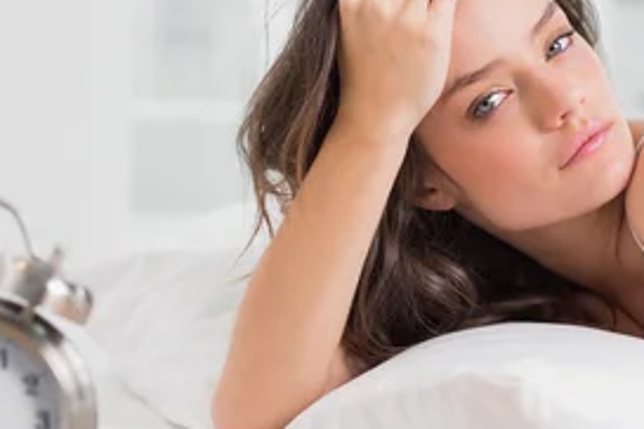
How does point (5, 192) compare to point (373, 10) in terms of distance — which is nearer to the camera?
point (373, 10)

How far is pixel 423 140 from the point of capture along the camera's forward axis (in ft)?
6.31

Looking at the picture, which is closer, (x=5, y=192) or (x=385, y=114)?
(x=385, y=114)

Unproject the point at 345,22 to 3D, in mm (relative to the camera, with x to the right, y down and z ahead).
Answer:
(22, -176, 1837)

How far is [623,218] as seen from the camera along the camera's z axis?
79.1 inches

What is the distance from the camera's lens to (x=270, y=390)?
72.7 inches

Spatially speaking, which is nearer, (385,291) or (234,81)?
(385,291)

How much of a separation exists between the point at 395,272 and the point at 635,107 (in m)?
2.87

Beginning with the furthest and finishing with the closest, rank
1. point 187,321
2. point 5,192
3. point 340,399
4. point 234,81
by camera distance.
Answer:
point 234,81 > point 5,192 > point 187,321 > point 340,399

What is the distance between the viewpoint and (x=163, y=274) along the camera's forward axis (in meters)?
2.21

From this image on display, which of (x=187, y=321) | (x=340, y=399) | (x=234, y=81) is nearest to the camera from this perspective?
(x=340, y=399)

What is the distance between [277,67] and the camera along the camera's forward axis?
1931mm

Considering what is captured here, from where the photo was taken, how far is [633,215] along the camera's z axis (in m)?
1.84

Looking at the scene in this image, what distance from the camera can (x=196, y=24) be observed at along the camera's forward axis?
4976 mm

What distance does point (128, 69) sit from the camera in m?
4.41

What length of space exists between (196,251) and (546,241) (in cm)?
43

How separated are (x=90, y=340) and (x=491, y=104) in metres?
0.73

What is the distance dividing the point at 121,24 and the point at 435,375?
2857 millimetres

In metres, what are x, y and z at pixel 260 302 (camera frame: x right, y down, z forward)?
(-0.06, 0.08, 1.87)

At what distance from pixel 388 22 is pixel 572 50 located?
0.20 m

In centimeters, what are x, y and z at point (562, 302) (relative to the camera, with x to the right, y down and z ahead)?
(26, 9, 212)

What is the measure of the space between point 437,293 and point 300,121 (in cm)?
26

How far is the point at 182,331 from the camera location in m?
2.09
